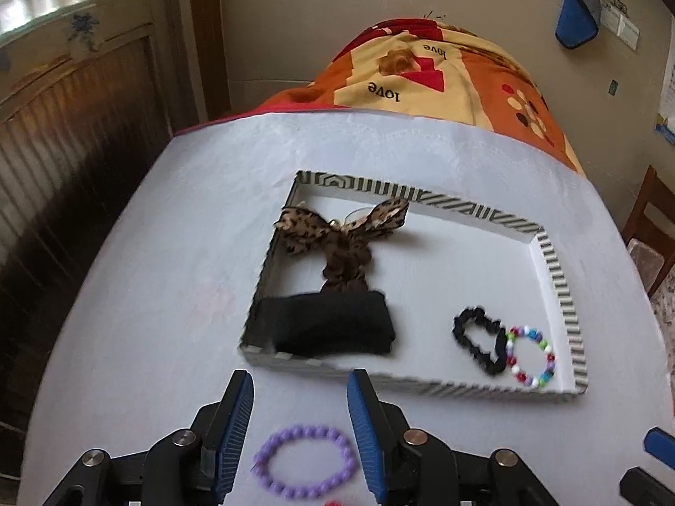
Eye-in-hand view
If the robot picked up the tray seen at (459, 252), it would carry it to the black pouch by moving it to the left in the frame.
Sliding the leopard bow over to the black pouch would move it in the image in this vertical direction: down.
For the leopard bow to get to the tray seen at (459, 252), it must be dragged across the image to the right.
